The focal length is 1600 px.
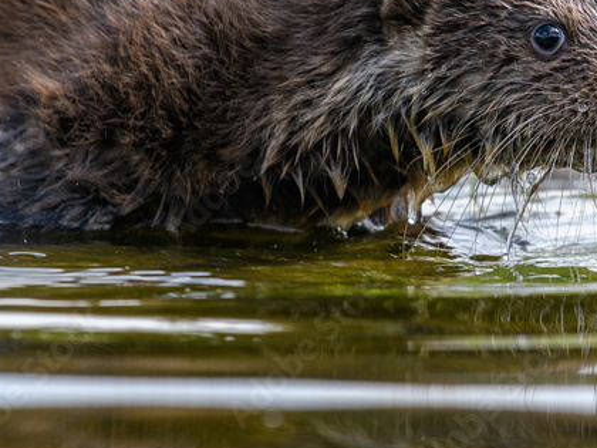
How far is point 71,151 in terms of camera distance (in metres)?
5.48

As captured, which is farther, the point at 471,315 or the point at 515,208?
the point at 515,208

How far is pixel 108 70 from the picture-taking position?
5.46 m

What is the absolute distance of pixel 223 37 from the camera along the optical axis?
5.40m

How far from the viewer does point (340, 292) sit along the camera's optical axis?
460cm

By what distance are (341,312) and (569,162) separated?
1.13 m

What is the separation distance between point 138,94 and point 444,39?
3.50ft

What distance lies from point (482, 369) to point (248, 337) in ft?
1.98

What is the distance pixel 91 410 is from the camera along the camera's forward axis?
11.0 feet

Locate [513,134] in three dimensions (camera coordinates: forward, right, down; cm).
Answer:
(502, 68, -28)

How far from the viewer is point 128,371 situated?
358cm

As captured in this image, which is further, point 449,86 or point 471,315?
point 449,86

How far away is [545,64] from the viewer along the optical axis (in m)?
5.03

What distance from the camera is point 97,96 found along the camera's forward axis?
5.47 metres

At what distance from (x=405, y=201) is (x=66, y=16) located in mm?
1398

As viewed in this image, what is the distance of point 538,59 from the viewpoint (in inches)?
199

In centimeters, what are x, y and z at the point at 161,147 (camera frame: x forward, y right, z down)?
(545, -46, -26)

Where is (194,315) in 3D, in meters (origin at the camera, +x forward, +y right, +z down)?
(4.15, -0.27, 0.23)

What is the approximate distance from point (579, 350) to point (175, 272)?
1361 mm

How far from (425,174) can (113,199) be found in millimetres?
1060
